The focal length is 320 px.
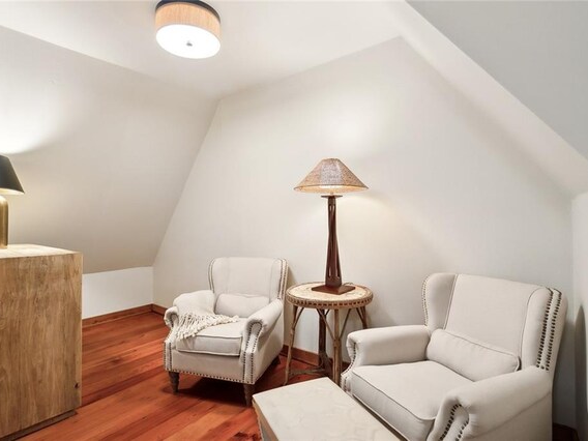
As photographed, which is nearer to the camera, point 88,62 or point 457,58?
point 457,58

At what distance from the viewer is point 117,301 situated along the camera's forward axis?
147 inches

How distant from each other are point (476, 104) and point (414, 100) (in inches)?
16.8

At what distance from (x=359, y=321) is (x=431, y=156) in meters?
1.26

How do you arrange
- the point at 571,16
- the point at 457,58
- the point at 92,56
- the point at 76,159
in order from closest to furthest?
the point at 571,16 → the point at 457,58 → the point at 92,56 → the point at 76,159

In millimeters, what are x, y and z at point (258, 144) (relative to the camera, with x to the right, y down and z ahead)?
(-330, -699, 2971)

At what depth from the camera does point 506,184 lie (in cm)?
184

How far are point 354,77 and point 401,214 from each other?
108cm

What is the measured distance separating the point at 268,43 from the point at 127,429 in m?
2.54

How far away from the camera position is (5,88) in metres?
2.08

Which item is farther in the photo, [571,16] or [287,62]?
[287,62]

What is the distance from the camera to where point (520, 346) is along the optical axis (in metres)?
1.48

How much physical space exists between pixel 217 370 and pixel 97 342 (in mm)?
1709

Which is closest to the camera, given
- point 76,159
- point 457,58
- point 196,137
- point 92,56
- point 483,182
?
point 457,58

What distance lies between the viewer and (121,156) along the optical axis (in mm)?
2937

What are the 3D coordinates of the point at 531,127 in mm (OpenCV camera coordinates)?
(913, -356, 1261)

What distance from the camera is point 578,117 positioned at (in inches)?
42.1

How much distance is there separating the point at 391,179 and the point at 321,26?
1097 millimetres

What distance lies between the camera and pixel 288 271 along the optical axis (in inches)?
109

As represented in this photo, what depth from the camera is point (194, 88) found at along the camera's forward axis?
2.93 metres

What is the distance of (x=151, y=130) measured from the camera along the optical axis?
2.97 meters

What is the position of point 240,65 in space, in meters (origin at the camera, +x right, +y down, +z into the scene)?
(-0.42, -1.22, 2.55)

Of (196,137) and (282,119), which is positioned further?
(196,137)
